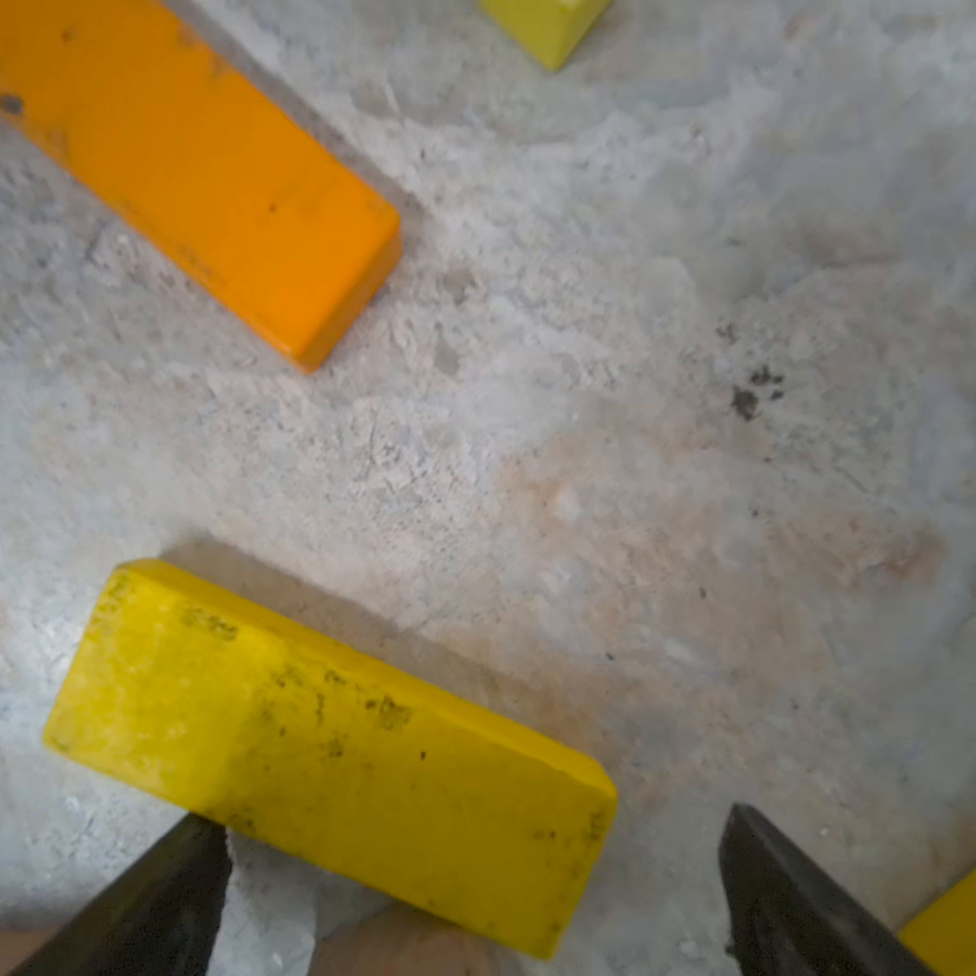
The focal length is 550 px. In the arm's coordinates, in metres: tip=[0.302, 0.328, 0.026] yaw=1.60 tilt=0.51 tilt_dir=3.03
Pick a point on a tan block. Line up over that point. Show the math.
Tan block: pixel (366, 949)
Going straight down, the gripper lands at: (466, 829)
Gap right in the image ≈ -0.018 m
Gap up in the image ≈ -0.019 m
Image right, in the arm's axes = (cos(yaw), sin(yaw)) = (cos(1.60), sin(1.60)) = (-0.029, 1.000)
Image up, in the arm's axes = (-sin(yaw), cos(yaw)) = (-1.000, -0.029)
Move = gap right · image right + gap up · image up = -0.018 · (-0.029, 1.000) + (-0.019) · (-1.000, -0.029) = (0.020, -0.017) m
Target = tip + move = (0.302, 0.328) + (0.020, -0.017) = (0.322, 0.311) m
Distance to move = √(0.020² + (-0.017)²) = 0.026 m
Lined up already (within 0.02 m)? 0.026 ≥ 0.02, so no
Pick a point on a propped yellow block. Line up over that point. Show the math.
Propped yellow block: pixel (333, 751)
Going straight down, the gripper lands at: (466, 829)
Gap right in the image ≈ -0.023 m
Gap up in the image ≈ 0.015 m
Image right, in the arm's axes = (cos(yaw), sin(yaw)) = (cos(1.60), sin(1.60)) = (-0.029, 1.000)
Image up, in the arm's axes = (-sin(yaw), cos(yaw)) = (-1.000, -0.029)
Move = gap right · image right + gap up · image up = -0.023 · (-0.029, 1.000) + 0.015 · (-1.000, -0.029) = (-0.014, -0.023) m
Target = tip + move = (0.302, 0.328) + (-0.014, -0.023) = (0.288, 0.305) m
Distance to move = √((-0.014)² + (-0.023)²) = 0.027 m
Lined up already (within 0.02 m)? 0.027 ≥ 0.02, so no
